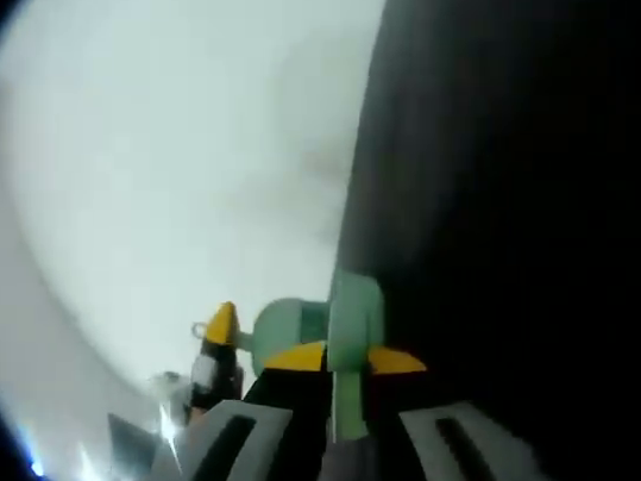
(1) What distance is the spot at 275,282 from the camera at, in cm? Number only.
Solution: 63.8
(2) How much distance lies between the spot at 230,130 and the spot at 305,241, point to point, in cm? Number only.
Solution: 28.6
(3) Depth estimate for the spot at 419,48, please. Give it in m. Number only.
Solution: 0.150
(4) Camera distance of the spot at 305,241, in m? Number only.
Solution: 0.560
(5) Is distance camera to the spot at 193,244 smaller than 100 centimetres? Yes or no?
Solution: Yes
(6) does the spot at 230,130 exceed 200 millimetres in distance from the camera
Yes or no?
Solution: Yes
